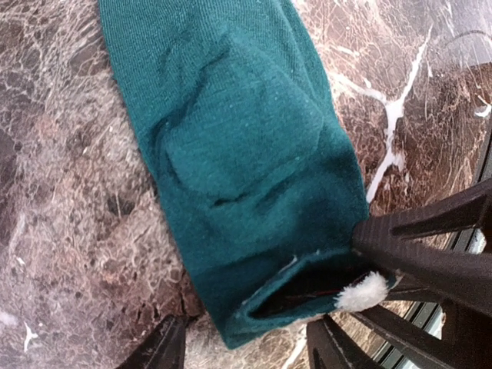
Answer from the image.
Operator: If the white pom-pom is to end up where the sock at <239, 147> is now, must it go right or left in the camera view?
Robot: Left
Operator: Suppose the sock at <239, 147> gets carried past the white pom-pom to its far side. Would it go left or right across the image?
Robot: Right
Operator: If you crop this photo from the top edge downward, is the white pom-pom the last of the two to be cut away, compared with the sock at <239, 147>?
Robot: Yes
Operator: If the items were numbered upward starting from the bottom of the picture, which of the white pom-pom or the sock at <239, 147> gets the smaller number?
Robot: The white pom-pom
